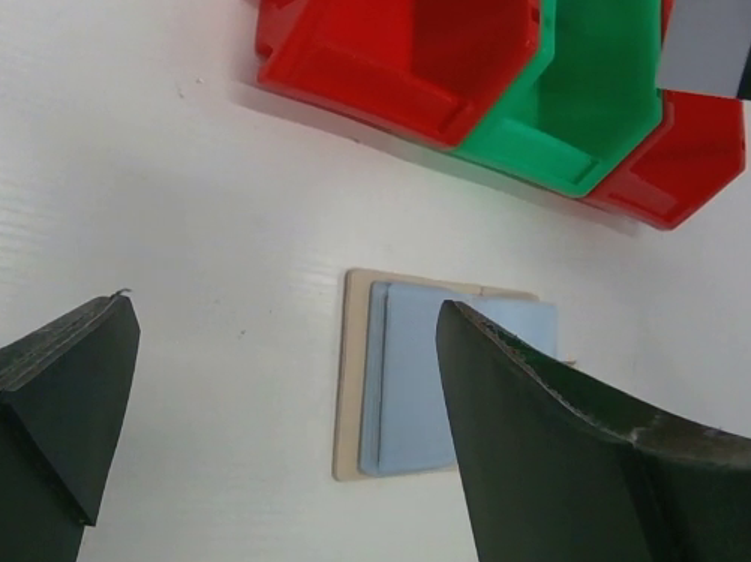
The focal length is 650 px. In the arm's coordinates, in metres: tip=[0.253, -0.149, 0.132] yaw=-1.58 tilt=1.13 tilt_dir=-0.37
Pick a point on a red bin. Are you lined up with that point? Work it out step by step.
Red bin: at (394, 42)
Spot straight below the gripper: (101, 315)
Offset right in the picture ~ 0.157 m
Offset up in the picture ~ 0.151 m
Picture right, in the arm's axes = (cos(yaw), sin(yaw)) = (cos(-1.58), sin(-1.58)) = (-0.009, -1.000)
Picture up, in the arm's axes = (-sin(yaw), cos(yaw)) = (1.000, -0.009)
Move = offset right * picture right + offset up * picture up = 0.157 * (-0.009, -1.000) + 0.151 * (1.000, -0.009) = (0.150, -0.158) m
Goal = tip + move = (0.253, -0.149) + (0.150, -0.158) = (0.403, -0.307) m
Length of the move = sqrt(0.150**2 + (-0.158)**2) = 0.218 m
Lined up (within 0.02 m)? 0.218 >= 0.02, so no
